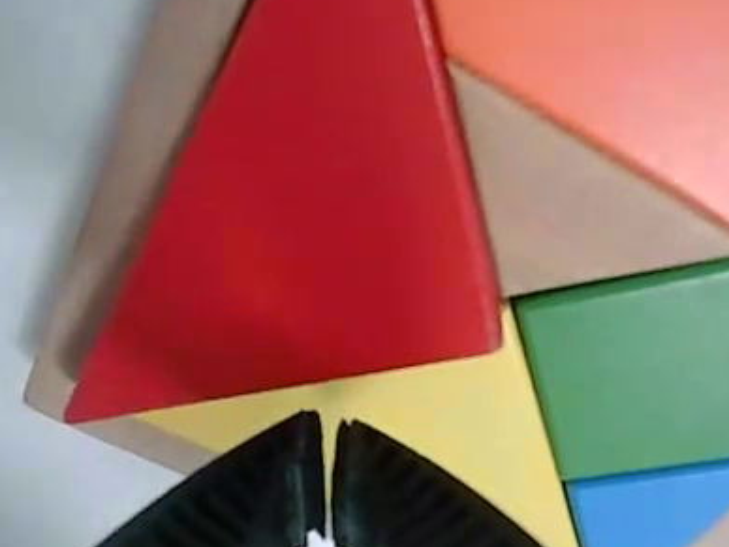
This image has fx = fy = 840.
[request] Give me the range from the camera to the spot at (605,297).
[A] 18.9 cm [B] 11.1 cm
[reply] [B]
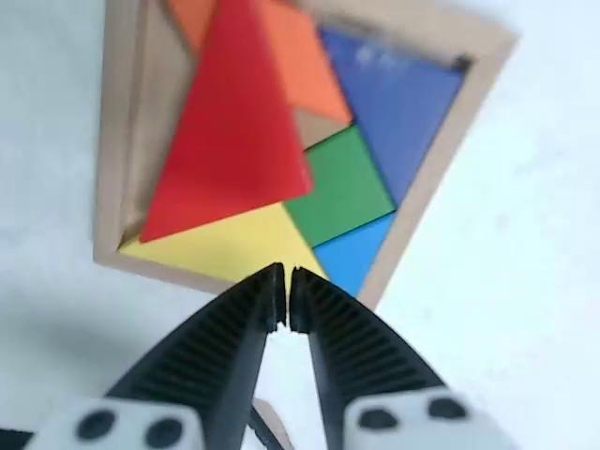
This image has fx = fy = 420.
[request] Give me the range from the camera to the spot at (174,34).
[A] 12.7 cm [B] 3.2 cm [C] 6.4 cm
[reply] [A]
